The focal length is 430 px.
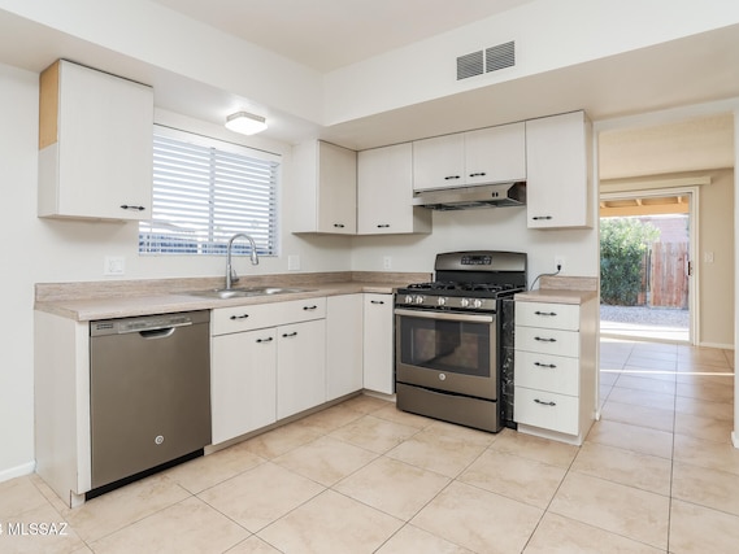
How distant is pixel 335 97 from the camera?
10.2 ft

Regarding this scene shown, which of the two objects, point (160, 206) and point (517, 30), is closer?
point (517, 30)

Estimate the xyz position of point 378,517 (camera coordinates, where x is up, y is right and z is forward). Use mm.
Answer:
(-1046, 40, 1878)

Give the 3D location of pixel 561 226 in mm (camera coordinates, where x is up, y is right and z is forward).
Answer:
(340, 1290, 2887)

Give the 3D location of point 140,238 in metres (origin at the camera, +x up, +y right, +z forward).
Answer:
(0.25, -1.45, 2.74)

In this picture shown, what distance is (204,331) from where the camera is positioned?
2.34 meters

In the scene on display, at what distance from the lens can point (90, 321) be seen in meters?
1.90

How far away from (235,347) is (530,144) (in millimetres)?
2354

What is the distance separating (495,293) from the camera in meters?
2.76

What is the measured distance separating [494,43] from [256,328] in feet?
7.03

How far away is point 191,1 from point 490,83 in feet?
5.39

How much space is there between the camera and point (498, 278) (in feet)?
11.0

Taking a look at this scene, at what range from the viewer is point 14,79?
2.22m

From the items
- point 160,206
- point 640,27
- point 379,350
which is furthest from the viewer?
point 379,350

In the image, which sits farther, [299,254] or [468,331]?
[299,254]

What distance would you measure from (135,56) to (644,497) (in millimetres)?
3238

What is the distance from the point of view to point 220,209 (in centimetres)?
321

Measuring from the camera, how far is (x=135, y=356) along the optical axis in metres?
2.06

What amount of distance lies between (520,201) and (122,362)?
2634 millimetres

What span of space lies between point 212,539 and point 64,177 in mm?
1809

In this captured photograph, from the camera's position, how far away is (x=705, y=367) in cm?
450

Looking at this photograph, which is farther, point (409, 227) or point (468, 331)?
point (409, 227)

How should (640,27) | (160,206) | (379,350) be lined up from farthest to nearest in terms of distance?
(379,350)
(160,206)
(640,27)
